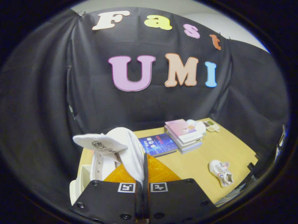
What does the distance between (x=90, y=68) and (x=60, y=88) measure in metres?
0.27

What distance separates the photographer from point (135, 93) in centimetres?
74.9

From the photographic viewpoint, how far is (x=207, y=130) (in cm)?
78.5

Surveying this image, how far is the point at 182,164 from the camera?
458mm

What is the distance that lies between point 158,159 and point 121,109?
496 millimetres

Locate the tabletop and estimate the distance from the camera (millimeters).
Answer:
[221, 149], 530 millimeters

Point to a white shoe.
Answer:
(122,149)

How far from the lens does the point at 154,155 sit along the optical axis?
489 mm

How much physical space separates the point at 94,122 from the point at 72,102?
10.15 inches

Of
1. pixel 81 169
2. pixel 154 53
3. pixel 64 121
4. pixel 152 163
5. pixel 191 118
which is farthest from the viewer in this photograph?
pixel 191 118

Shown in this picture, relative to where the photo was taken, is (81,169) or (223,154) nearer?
(81,169)

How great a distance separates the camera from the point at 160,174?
84mm

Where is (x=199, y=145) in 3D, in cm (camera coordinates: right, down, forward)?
(32.3, 23.6, 56.2)

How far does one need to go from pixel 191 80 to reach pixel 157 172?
0.91 meters

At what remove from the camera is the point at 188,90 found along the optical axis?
856 millimetres

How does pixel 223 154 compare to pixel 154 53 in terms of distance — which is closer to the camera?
pixel 223 154

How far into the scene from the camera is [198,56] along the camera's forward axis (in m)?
0.74

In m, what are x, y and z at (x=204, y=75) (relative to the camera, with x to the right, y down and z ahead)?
(0.543, -0.415, 0.832)

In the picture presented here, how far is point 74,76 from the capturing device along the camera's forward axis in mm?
547
